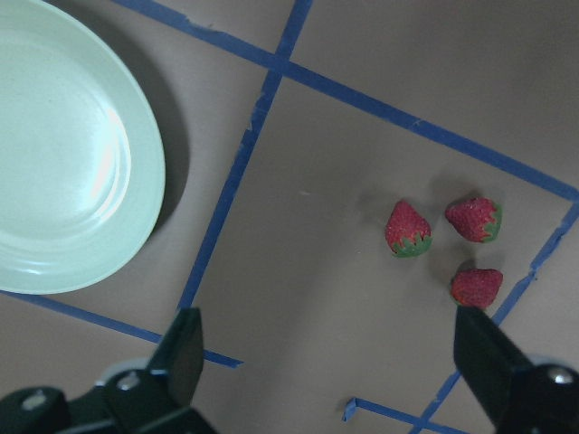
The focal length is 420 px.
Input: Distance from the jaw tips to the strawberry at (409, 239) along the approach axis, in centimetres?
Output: Roughly 12.8 centimetres ahead of the tips.
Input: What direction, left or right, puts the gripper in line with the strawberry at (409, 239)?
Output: Pretty sure it's right.
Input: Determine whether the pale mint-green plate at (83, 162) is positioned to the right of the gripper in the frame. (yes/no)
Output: no
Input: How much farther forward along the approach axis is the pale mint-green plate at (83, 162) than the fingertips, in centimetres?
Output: Approximately 13.8 centimetres.
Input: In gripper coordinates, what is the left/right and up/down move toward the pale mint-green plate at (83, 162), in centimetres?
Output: Move the gripper 16.0 centimetres left and 4.7 centimetres up.
